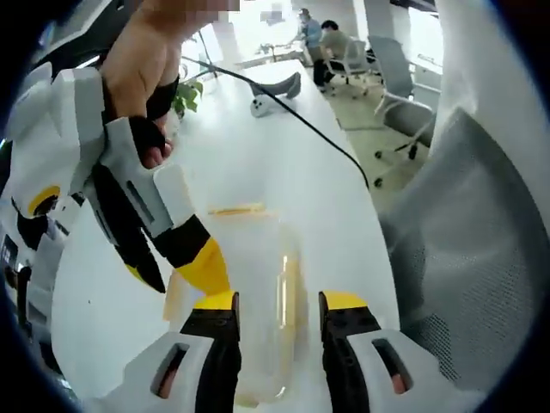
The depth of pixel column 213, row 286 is 0.10 m.
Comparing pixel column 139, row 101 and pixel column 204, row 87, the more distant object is pixel column 204, row 87.
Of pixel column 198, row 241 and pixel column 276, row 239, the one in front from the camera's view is pixel column 198, row 241.
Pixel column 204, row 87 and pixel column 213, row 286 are 1.54 m apart.
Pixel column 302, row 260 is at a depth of 0.21 m.
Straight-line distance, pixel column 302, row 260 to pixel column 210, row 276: 0.13 m.
